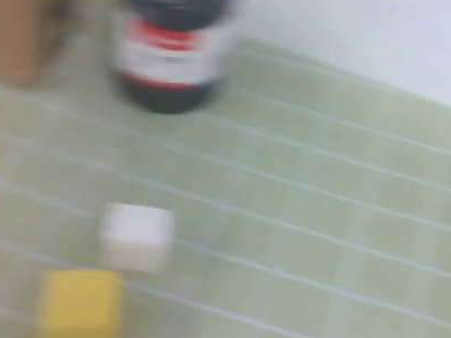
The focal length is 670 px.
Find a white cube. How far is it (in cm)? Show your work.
Pixel: (137, 235)
Opposite edges: (132, 270), (141, 205)
Apparent span = sqrt((141 - 132)^2 + (270 - 205)^2) = 66 px
True span: about 4.0 cm
Distance from the camera = focal length * true span / apparent span = 670 * 4.0 / 66 = 40.6 cm
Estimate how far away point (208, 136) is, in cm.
50.4
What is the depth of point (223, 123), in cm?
51.6
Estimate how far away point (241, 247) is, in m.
0.434
